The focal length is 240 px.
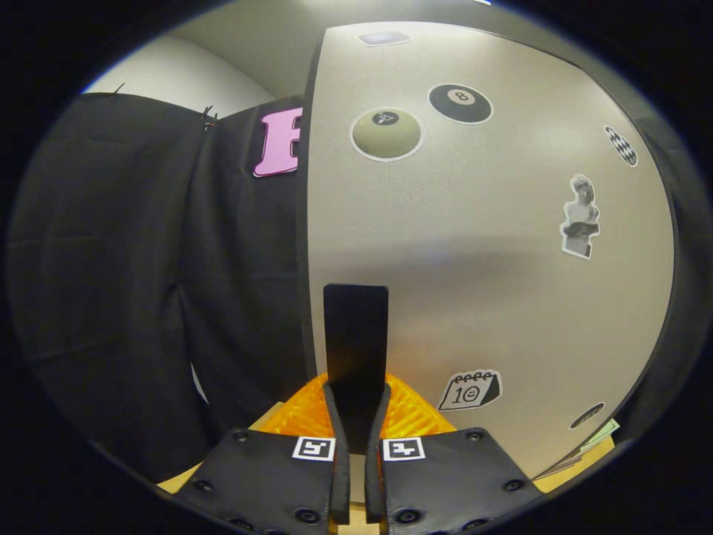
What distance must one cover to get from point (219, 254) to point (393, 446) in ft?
2.99

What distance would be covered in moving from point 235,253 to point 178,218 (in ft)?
1.18

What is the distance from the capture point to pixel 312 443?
0.202ft

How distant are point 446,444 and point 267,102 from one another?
138.5cm

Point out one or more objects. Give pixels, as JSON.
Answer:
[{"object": "grey cabinet door", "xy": [489, 253]}]

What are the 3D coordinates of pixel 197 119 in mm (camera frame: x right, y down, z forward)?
(-854, -917, 817)

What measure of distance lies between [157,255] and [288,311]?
59.5cm

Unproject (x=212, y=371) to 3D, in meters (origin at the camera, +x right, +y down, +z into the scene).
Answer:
(-0.634, 0.513, 0.805)

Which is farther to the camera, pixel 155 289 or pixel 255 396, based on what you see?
pixel 255 396

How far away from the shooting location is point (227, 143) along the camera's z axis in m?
0.86

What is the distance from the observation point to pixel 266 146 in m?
0.83

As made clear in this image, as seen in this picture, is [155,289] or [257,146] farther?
[257,146]

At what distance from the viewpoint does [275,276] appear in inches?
29.85

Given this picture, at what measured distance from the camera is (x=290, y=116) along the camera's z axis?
0.83m

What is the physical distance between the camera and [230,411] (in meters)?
0.82

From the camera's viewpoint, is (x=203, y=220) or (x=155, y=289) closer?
(x=155, y=289)

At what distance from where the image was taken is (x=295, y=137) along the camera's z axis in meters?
0.82

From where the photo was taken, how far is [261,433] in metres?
0.06
